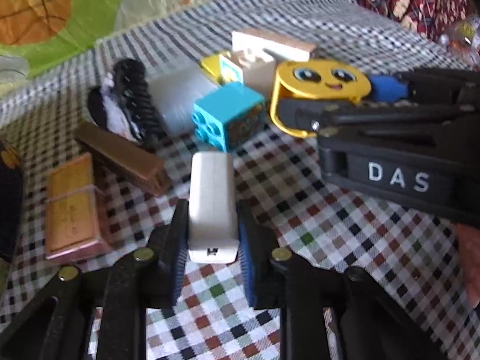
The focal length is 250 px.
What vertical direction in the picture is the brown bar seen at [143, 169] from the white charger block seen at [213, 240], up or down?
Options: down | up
up

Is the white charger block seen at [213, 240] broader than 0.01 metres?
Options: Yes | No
Yes

